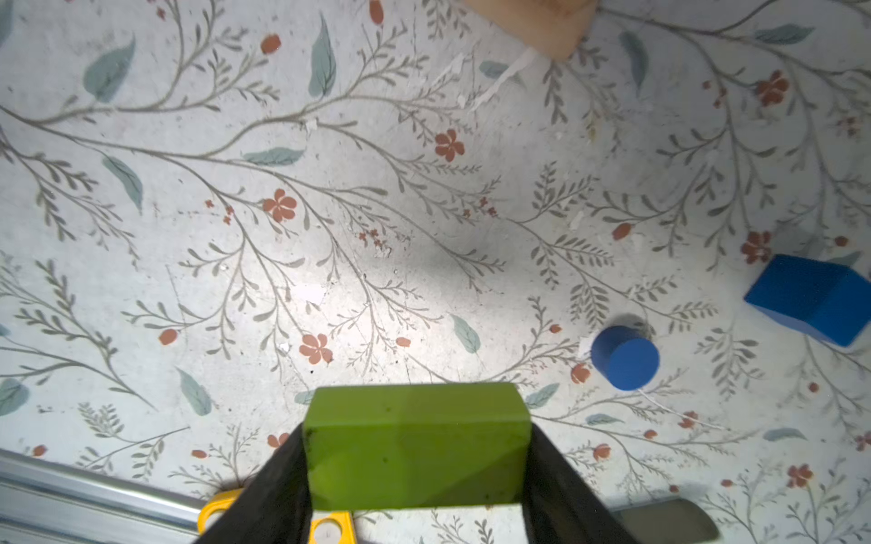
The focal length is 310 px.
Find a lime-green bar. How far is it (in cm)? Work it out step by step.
Position in the image: (403, 446)
Opposite edges: (305, 449), (529, 442)
Span in pixels = sqrt((529 - 305)^2 + (449 - 442)^2) = 224 px
Physical span: about 5.9 cm
Depth = focal length * physical span / span in pixels = 310 * 5.9 / 224 = 8.2 cm
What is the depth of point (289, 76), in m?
0.14
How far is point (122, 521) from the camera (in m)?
0.19
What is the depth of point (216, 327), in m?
0.17
